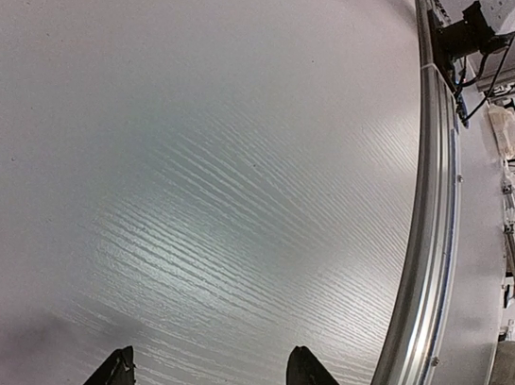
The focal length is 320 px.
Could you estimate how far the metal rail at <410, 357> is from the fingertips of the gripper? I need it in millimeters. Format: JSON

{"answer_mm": 258}

